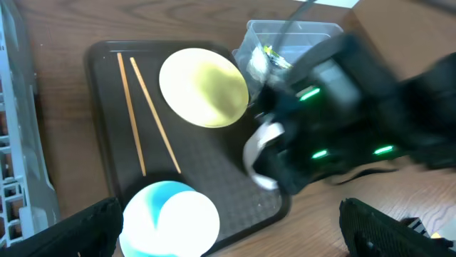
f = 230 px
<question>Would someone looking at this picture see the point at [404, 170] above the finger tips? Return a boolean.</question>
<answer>True</answer>
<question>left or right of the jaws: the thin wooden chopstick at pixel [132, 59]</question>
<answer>left</answer>
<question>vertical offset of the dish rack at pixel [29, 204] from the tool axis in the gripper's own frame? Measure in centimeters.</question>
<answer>down 9</answer>
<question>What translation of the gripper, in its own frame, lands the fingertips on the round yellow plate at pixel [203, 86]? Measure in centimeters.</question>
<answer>left 5; down 6; forward 40</answer>
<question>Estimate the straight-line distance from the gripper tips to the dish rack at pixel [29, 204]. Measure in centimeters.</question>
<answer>23</answer>
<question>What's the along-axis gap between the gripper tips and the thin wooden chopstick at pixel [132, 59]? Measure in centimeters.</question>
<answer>38</answer>
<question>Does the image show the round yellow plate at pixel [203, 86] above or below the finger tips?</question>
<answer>Above</answer>
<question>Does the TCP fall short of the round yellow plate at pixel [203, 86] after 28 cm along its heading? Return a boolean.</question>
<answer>True</answer>
